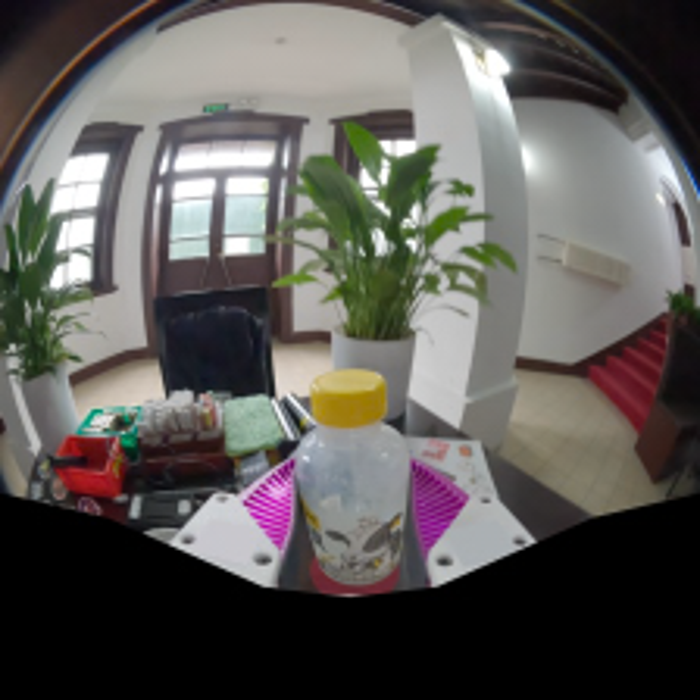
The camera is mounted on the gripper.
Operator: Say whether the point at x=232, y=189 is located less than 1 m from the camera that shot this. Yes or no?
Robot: no
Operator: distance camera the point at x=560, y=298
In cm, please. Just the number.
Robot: 230.0
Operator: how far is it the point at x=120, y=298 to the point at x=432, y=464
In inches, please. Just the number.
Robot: 144.7
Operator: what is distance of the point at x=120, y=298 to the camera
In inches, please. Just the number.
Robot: 94.1
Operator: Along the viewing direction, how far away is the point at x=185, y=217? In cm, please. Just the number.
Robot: 291.7
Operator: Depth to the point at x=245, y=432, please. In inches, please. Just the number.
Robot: 13.3
